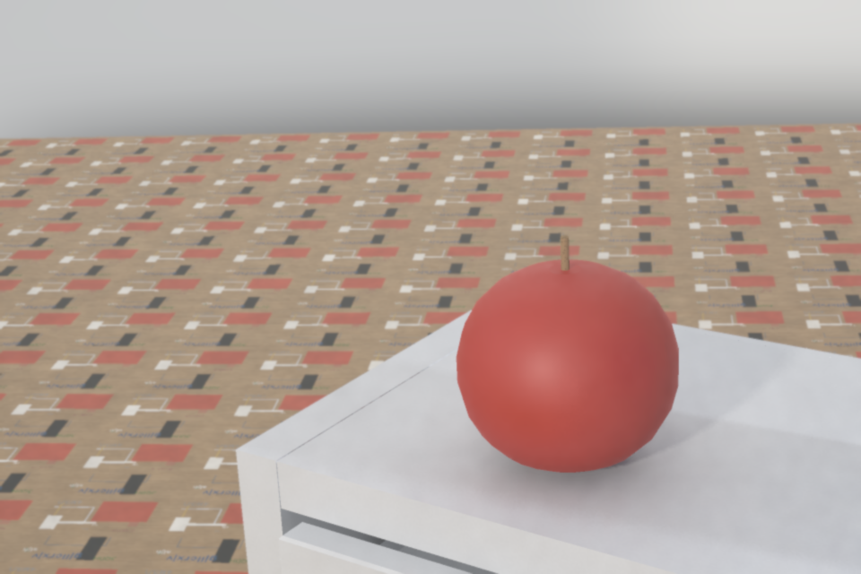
Would you say the point at (639, 430) lies more than 20 centimetres from where the camera is? Answer: Yes
Can you see whether the point at (624, 213) or the point at (352, 374) is farther from the camera? Answer: The point at (624, 213)
Next, the distance between the point at (624, 213) and the point at (639, 430). No need to be exact. Spell it out. Answer: Three hundred seventy-three centimetres
Please tell me the depth of the point at (854, 350) as seen from the camera. No need to be exact. Spell it out. Answer: Three hundred twenty-one centimetres
